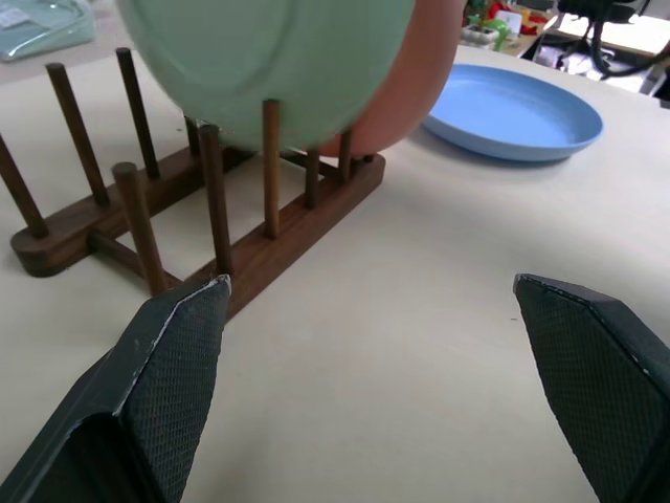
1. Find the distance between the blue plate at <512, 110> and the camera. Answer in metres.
0.445
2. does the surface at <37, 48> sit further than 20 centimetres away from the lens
Yes
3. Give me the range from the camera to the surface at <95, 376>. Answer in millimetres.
61
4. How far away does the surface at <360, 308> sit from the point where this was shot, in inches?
9.1
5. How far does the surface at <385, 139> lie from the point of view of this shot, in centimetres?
26.7
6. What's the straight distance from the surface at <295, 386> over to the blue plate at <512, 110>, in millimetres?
397
